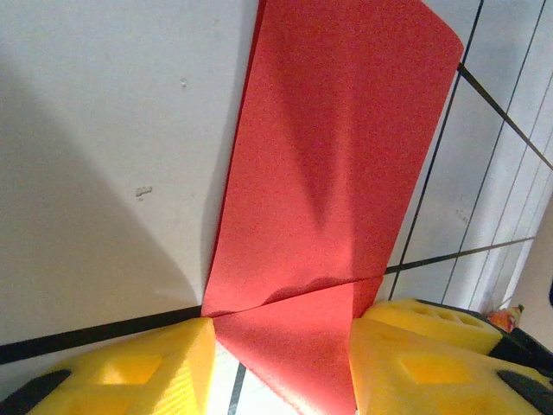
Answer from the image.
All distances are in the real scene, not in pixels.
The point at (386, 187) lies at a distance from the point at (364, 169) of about 0.021 metres.
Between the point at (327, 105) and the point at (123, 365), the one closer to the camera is the point at (123, 365).
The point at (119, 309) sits 0.073 metres from the camera.
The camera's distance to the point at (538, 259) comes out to 0.567 metres.
